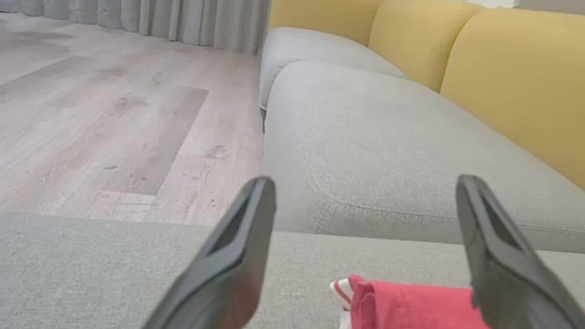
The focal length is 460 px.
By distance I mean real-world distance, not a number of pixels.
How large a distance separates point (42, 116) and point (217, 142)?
1.842 feet

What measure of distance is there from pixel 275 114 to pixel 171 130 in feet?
2.072

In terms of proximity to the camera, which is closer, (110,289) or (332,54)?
(110,289)

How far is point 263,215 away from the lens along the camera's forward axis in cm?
9.7

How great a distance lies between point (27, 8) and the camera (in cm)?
341.1

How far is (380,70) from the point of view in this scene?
165.5 cm

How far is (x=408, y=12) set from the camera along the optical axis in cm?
205.9

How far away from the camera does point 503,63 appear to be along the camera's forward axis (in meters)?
1.216

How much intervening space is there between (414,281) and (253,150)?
1.314m

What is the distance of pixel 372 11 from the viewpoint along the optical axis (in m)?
2.640

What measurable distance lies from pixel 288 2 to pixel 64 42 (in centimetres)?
129.7

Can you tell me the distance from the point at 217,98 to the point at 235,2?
154.1 centimetres

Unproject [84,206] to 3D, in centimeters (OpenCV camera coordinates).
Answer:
(-47.1, 9.6, 112.7)

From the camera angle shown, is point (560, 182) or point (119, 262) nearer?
point (119, 262)

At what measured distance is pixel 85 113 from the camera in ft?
5.622

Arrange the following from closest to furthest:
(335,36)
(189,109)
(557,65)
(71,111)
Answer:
1. (557,65)
2. (71,111)
3. (189,109)
4. (335,36)

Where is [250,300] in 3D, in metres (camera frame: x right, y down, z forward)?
(-0.007, 0.025, 0.086)

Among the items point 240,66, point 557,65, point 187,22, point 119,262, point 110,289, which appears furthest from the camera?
point 187,22

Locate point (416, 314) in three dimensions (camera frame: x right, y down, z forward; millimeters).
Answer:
(61, 75, 222)

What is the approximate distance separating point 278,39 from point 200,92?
45.1 cm

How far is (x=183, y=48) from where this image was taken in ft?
10.750

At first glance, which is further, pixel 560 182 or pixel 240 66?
pixel 240 66

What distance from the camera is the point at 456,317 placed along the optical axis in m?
0.224
